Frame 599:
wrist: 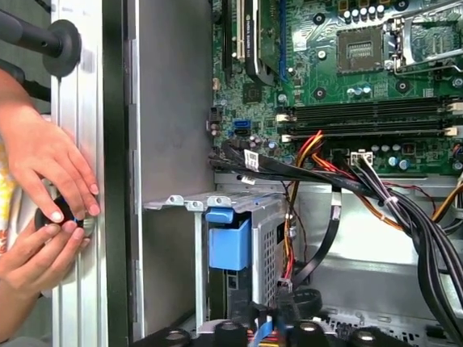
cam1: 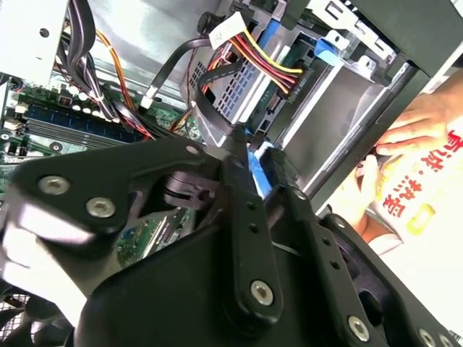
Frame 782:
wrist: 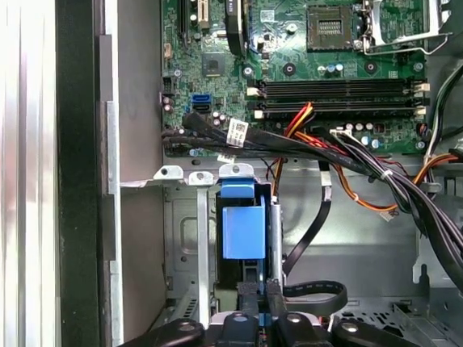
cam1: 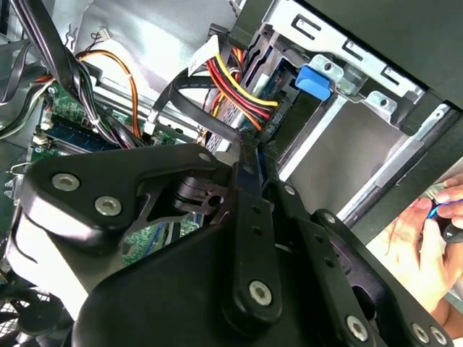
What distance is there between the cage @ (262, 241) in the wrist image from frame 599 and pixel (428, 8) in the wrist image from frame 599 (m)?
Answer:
roughly 0.240 m
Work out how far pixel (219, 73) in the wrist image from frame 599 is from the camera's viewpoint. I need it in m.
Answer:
roughly 0.358 m
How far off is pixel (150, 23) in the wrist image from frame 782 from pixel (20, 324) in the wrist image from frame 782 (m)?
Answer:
roughly 0.329 m
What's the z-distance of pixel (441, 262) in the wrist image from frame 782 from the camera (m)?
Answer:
roughly 0.190 m
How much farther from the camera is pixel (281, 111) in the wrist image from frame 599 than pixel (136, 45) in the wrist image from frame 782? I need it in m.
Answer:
0.074 m
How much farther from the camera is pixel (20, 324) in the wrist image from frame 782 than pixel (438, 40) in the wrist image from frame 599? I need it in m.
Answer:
0.067 m
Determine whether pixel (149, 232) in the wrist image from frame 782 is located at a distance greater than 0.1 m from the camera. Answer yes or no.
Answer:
yes
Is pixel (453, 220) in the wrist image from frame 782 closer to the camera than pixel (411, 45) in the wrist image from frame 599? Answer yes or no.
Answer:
yes
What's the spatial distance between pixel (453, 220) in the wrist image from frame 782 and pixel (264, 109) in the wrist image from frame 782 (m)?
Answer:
roughly 0.170 m
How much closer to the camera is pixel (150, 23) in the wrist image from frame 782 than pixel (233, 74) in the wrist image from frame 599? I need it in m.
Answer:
0.074 m
